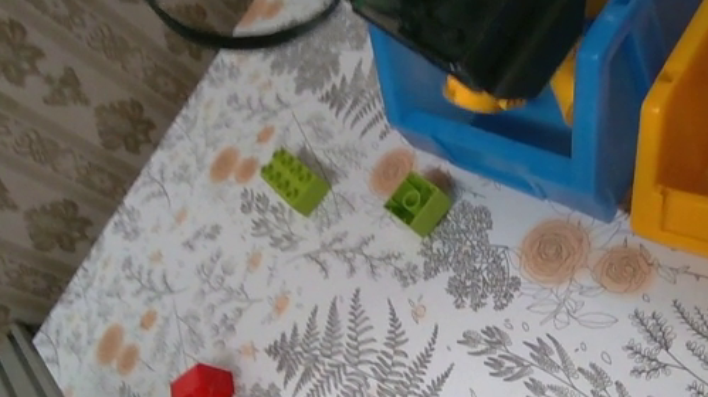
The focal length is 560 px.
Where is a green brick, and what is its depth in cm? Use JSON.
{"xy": [298, 186], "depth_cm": 43.8}
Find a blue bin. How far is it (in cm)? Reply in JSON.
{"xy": [579, 165], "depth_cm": 25.5}
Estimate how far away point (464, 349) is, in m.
0.33
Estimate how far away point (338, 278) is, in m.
0.40
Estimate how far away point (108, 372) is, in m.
0.51
